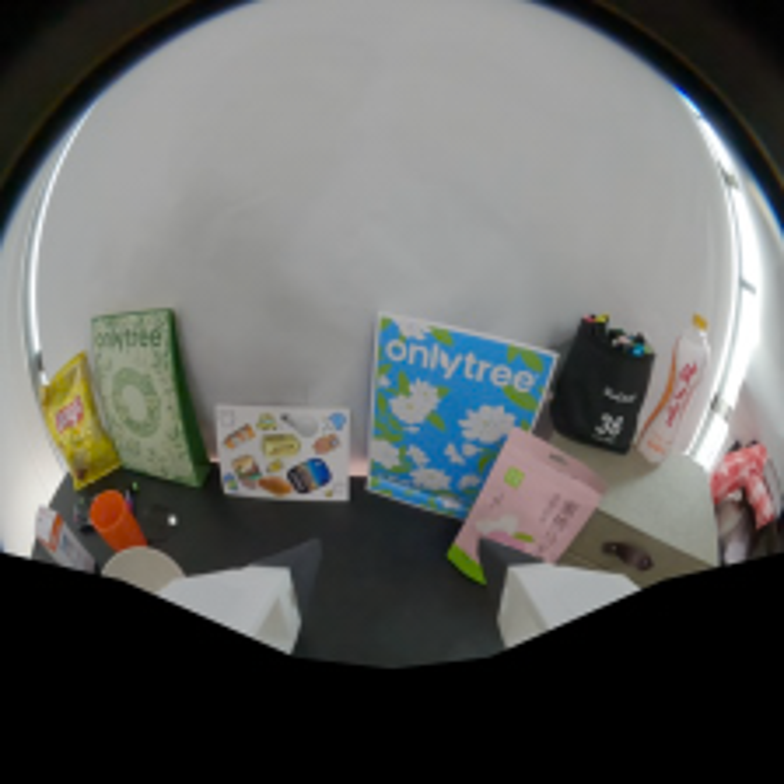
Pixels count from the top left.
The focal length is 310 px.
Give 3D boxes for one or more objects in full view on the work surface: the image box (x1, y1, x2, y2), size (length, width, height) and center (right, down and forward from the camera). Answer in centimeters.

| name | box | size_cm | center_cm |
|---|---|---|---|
| pink package | [448, 427, 606, 581] | [13.0, 7.3, 19.6] | [15.2, 16.7, 31.8] |

